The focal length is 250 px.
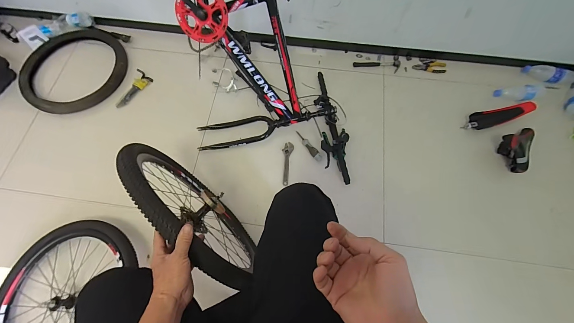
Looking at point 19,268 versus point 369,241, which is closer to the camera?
point 369,241

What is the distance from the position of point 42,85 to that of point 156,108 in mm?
547

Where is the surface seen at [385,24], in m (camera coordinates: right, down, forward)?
(0.420, -0.582, 1.064)

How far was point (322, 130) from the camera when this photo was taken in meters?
1.079

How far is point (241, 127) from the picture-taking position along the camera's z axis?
108.5 centimetres

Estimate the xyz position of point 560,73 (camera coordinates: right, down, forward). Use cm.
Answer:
(111.2, -35.8, 101.9)

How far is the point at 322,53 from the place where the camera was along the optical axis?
1239mm

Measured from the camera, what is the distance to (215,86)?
3.839ft

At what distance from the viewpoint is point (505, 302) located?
114.1 cm

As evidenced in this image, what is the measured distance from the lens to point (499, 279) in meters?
1.180

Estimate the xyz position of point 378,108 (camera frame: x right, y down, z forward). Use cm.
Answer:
(40.1, -22.9, 109.2)

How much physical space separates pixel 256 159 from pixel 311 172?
23.3 centimetres

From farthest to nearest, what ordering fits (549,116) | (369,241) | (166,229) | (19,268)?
(549,116) → (19,268) → (166,229) → (369,241)

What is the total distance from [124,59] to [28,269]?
942 mm

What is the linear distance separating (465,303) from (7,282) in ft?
6.333

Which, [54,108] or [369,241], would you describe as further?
[54,108]

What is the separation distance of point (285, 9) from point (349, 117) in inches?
21.46

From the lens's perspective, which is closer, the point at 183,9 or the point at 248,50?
the point at 183,9

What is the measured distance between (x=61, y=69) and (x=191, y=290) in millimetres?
1337

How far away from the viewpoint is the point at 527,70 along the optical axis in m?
1.061

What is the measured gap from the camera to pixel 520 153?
2.949ft

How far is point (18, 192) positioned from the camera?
3.429ft

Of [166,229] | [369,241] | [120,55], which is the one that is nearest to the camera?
[369,241]
